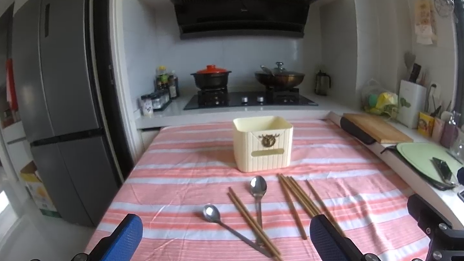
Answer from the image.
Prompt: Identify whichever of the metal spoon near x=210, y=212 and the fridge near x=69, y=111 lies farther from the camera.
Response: the fridge

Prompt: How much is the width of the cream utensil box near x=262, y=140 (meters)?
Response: about 0.164 meters

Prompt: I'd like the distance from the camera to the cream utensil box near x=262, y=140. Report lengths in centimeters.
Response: about 51.6 centimeters

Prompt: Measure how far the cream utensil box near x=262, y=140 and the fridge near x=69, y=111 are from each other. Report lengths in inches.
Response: about 40.8 inches

